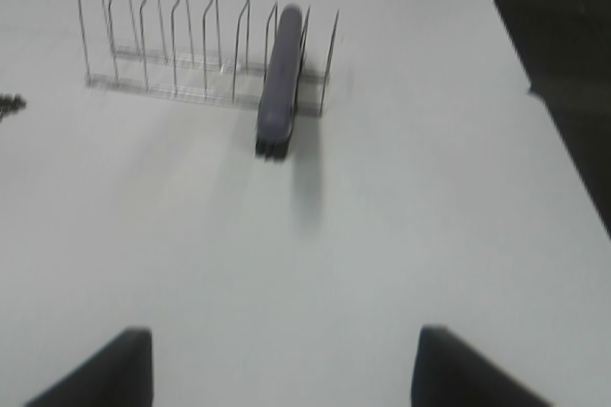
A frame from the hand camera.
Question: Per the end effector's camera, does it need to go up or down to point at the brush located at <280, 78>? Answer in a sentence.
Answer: Go up to aim at the brush located at <280, 78>.

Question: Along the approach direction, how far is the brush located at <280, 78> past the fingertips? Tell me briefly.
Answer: About 39.3 centimeters, forward only.

